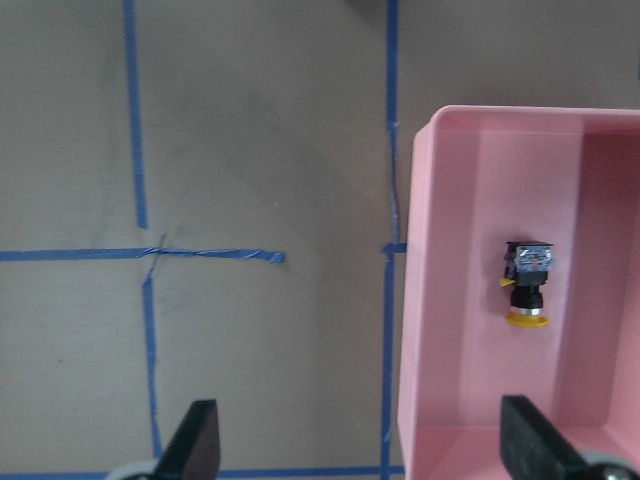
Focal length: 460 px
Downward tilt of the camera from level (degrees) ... 81°
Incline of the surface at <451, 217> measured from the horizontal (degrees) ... 1°
